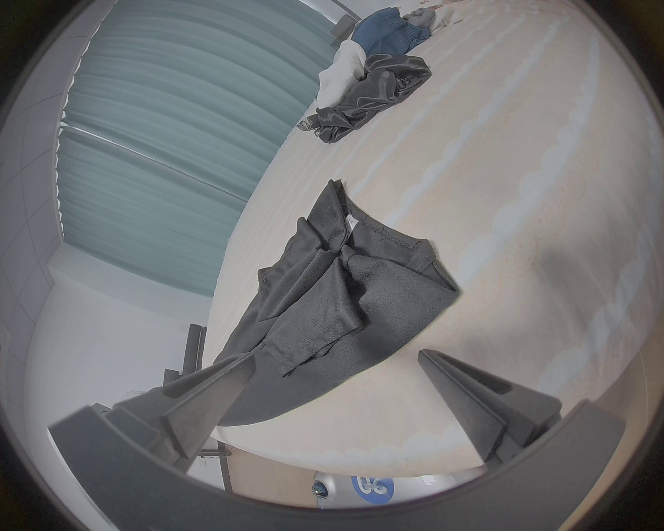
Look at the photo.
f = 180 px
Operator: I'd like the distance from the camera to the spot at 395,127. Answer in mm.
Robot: 182 mm
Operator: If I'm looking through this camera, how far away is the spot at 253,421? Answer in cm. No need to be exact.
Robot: 20 cm
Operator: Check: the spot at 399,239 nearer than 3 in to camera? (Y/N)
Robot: N
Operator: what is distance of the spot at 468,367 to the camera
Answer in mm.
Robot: 58 mm
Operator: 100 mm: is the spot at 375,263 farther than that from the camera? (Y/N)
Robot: Y
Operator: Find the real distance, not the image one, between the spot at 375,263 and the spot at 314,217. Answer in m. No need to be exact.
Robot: 0.13 m
